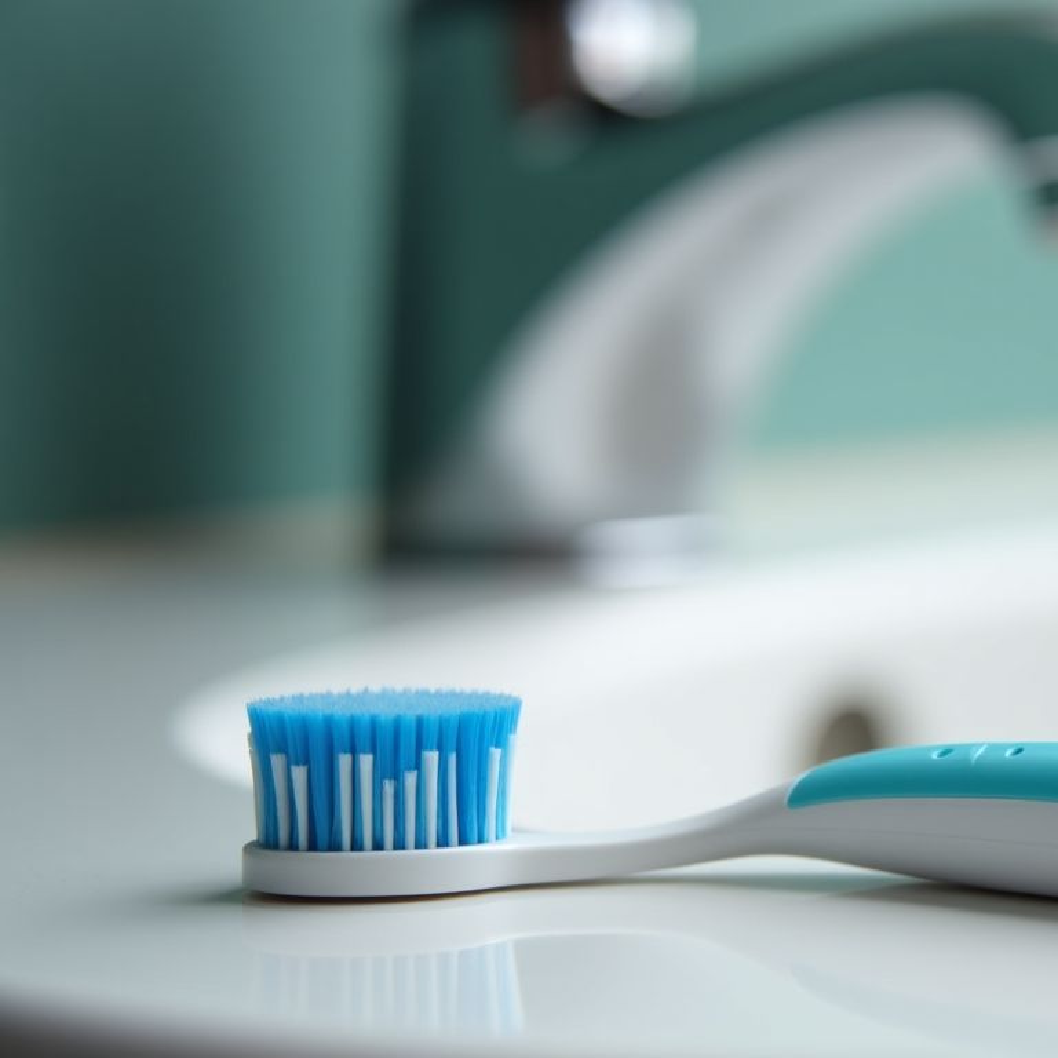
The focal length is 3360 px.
Query: Check whether the distance from the camera to the toothbrush @ 922,825 exceeds 20 centimeters. (Y/N)
Result: Y.
Query: Along the viewing direction, how far away is the toothbrush head @ 382,769 (centimeters)?
Result: 42.5
Query: So how far is the spot at pixel 364,755 from the toothbrush @ 922,825 (centimeters)?
Result: 7.2
Query: What is the depth value of the spot at pixel 583,861 (centimeters)?
Result: 44.0
Query: What's the distance between the toothbrush head @ 382,769 and the spot at pixel 1010,896 (centimeters)?
Result: 8.2
Query: From this vantage point, how far off is the spot at pixel 1010,896 (centimeters)?
Result: 43.5
